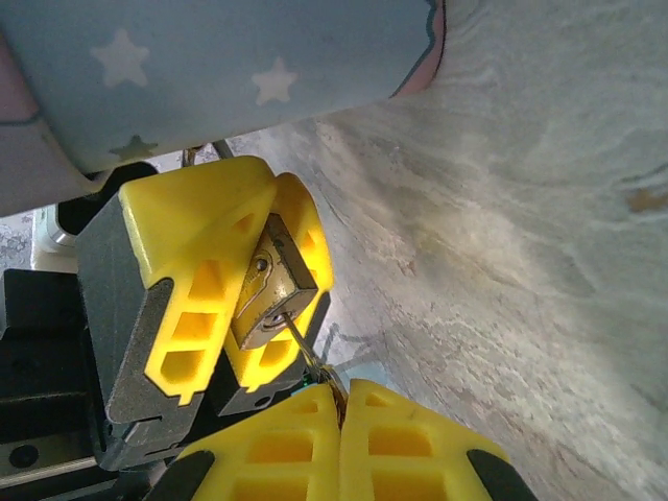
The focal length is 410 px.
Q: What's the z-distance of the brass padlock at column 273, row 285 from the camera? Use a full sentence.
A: The z-distance from the camera to the brass padlock at column 273, row 285 is 9.6 cm.
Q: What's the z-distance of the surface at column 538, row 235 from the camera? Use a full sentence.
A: The z-distance from the camera to the surface at column 538, row 235 is 6.0 cm.
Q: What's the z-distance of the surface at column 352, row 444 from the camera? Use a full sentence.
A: The z-distance from the camera to the surface at column 352, row 444 is 6.5 cm.
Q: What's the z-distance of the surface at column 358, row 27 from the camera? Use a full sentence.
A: The z-distance from the camera to the surface at column 358, row 27 is 6.0 cm.
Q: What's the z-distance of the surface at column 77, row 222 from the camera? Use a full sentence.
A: The z-distance from the camera to the surface at column 77, row 222 is 15.1 cm.
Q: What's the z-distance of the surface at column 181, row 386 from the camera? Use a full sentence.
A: The z-distance from the camera to the surface at column 181, row 386 is 9.8 cm.
